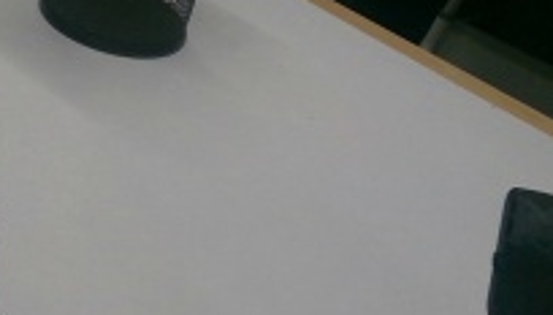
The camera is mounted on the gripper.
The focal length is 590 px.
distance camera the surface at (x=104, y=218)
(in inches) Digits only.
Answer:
8.0
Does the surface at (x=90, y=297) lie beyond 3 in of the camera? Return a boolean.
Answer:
true
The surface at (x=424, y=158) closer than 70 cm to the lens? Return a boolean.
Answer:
true
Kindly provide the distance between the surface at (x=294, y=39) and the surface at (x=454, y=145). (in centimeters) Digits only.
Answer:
12.2
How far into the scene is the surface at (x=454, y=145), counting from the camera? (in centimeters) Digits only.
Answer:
35.8
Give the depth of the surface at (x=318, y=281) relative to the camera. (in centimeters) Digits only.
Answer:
22.0
